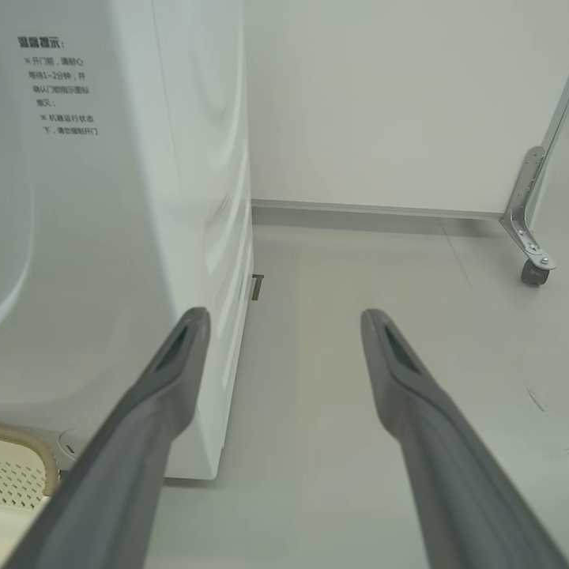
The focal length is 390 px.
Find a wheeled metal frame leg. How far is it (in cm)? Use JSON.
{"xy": [539, 265], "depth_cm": 74.5}
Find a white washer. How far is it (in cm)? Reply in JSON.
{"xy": [5, 333], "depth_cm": 29.2}
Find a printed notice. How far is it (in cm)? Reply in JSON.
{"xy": [58, 76], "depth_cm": 17.7}
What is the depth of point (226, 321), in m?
0.48
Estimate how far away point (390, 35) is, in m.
0.65
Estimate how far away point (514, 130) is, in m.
0.73
